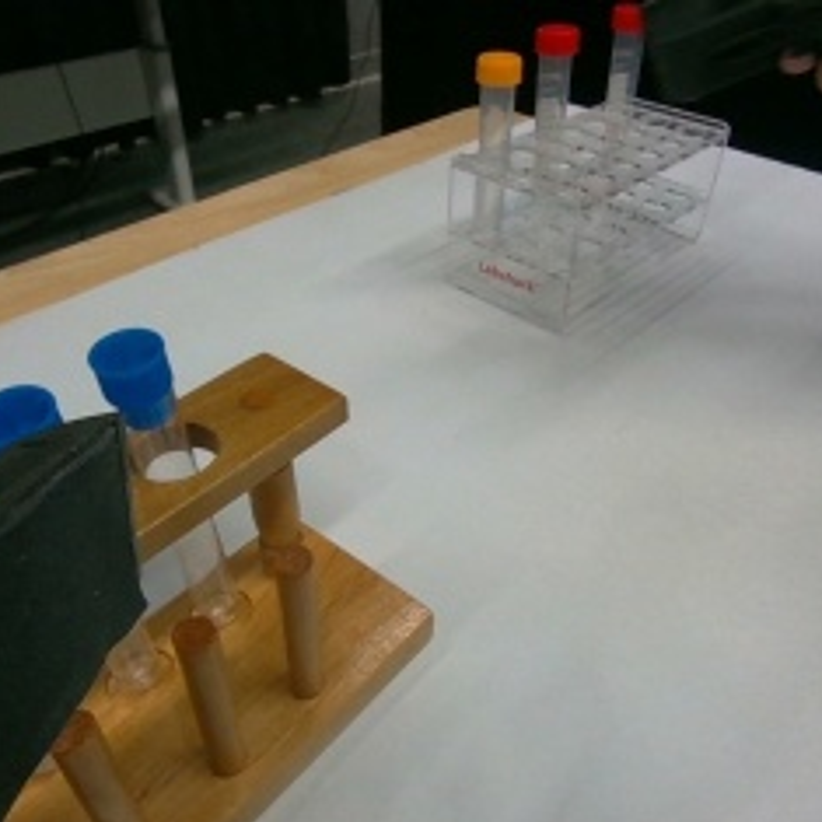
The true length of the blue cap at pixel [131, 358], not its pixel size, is 22 millimeters.
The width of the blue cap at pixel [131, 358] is 15 millimeters.
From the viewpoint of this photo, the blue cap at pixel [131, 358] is 164 millimeters away.
